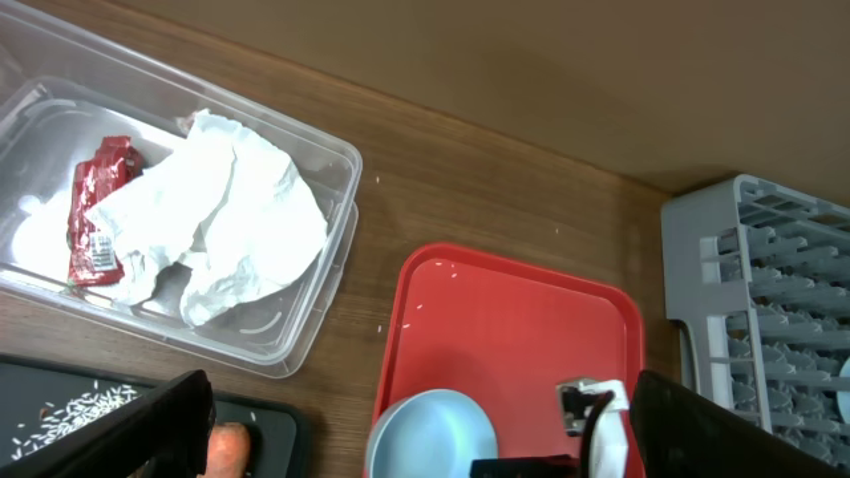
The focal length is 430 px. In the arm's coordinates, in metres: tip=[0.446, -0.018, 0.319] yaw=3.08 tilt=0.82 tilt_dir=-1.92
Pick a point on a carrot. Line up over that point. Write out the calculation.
Carrot: pixel (229, 450)
Spot straight below the gripper: (317, 384)
Error right in the image ≈ -0.065 m
Error up in the image ≈ -0.049 m
Image right, in the arm's axes = (cos(yaw), sin(yaw)) = (cos(3.08), sin(3.08)) = (-0.998, 0.062)
Image up, in the arm's axes = (-sin(yaw), cos(yaw)) = (-0.062, -0.998)
Move = error right * image right + error up * image up = -0.065 * (-0.998, 0.062) + (-0.049) * (-0.062, -0.998) = (0.068, 0.045) m
Goal = tip + move = (0.446, -0.018) + (0.068, 0.045) = (0.514, 0.027) m
Distance to move = sqrt(0.068^2 + 0.045^2) = 0.082 m
Already lined up (within 0.02 m)? 0.082 >= 0.02, so no
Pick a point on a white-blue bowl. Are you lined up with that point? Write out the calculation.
White-blue bowl: pixel (432, 436)
Spot straight below the gripper: (317, 384)
Error right in the image ≈ 0.107 m
Error up in the image ≈ -0.044 m
Image right, in the arm's axes = (cos(yaw), sin(yaw)) = (cos(3.08), sin(3.08)) = (-0.998, 0.062)
Image up, in the arm's axes = (-sin(yaw), cos(yaw)) = (-0.062, -0.998)
Move = error right * image right + error up * image up = 0.107 * (-0.998, 0.062) + (-0.044) * (-0.062, -0.998) = (-0.104, 0.051) m
Goal = tip + move = (0.446, -0.018) + (-0.104, 0.051) = (0.342, 0.033) m
Distance to move = sqrt((-0.104)^2 + 0.051^2) = 0.116 m
Lined up (within 0.02 m)? 0.116 >= 0.02, so no
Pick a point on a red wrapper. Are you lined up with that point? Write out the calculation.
Red wrapper: pixel (108, 171)
Spot straight below the gripper: (317, 384)
Error right in the image ≈ -0.192 m
Error up in the image ≈ 0.169 m
Image right, in the arm's axes = (cos(yaw), sin(yaw)) = (cos(3.08), sin(3.08)) = (-0.998, 0.062)
Image up, in the arm's axes = (-sin(yaw), cos(yaw)) = (-0.062, -0.998)
Move = error right * image right + error up * image up = -0.192 * (-0.998, 0.062) + 0.169 * (-0.062, -0.998) = (0.181, -0.181) m
Goal = tip + move = (0.446, -0.018) + (0.181, -0.181) = (0.627, -0.199) m
Distance to move = sqrt(0.181^2 + (-0.181)^2) = 0.256 m
Lined up (within 0.02 m)? 0.256 >= 0.02, so no
